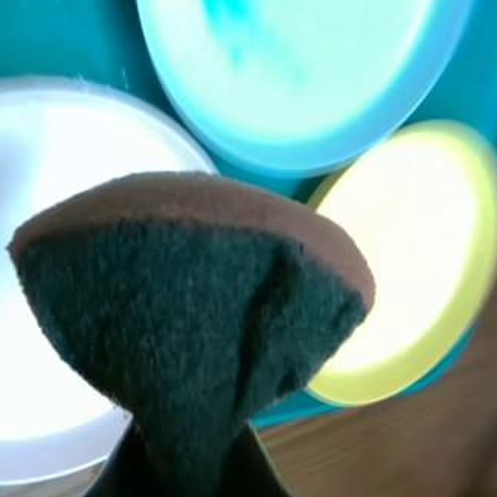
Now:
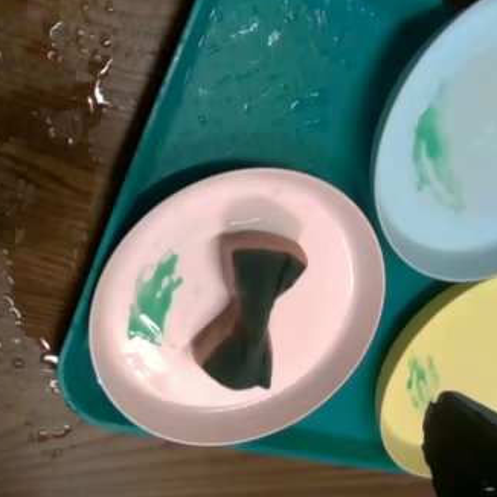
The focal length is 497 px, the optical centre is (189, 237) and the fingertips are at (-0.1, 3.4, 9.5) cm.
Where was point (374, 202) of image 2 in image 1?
[173, 99]
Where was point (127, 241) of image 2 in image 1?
out of view
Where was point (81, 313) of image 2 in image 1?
out of view
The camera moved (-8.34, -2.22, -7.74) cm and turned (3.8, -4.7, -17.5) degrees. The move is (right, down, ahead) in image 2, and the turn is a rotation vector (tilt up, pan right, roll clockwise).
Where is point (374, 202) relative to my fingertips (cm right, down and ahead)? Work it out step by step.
In image 1: (173, 99)
Lens distortion: small
With the camera's turn undone = (173, 99) rotated by (-3.8, 4.7, 17.5) degrees = (250, 141)
Parallax in x = 250 - 374 = -124 px
Pixels from centre = 250 - 189 = 61 px
Depth = (focal length * move right - pixels from centre * move ahead) / parallax = (497 * (-8.34) - 61 * (-7.74)) / (-124) = (-4144.98 - (-472.14)) / (-124) = -3672.84 / (-124) = 29.6 cm
Right of the camera = (x - centre x) * depth / focal length = (374 - 189) * 29.6 / 497 = 11.0 cm
Down from the camera = (y - centre y) * depth / focal length = (202 - 237) * 29.6 / 497 = -2.1 cm
Offset = (right, down, depth) - fingertips = (11.0, -2.1, 29.6) - (-0.1, 3.4, 9.5) = (11.1, -5.5, 20.1) cm
Between the fingers? no
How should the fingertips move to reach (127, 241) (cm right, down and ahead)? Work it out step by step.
In image 1: out of view, so can't triangulate
Estimated depth ≈ 26.2 cm
Right of the camera = (x - centre x) * depth / focal length = (127 - 189) * 26.2 / 497 = -3.3 cm
Down from the camera = (y - centre y) * depth / focal length = (241 - 237) * 26.2 / 497 = 0.2 cm
Offset = (right, down, depth) - fingertips = (-3.3, 0.2, 26.2) - (-0.1, 3.4, 9.5) = (-3.2, -3.2, 16.7) cm
Between the fingers? no
